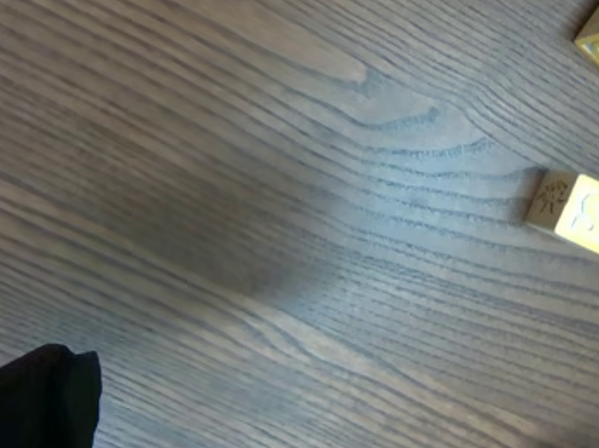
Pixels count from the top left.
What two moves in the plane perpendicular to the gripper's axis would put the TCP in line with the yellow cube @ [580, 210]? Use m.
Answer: Right by 0.104 m and down by 0.055 m
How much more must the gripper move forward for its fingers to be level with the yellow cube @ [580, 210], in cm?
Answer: 15.8 cm
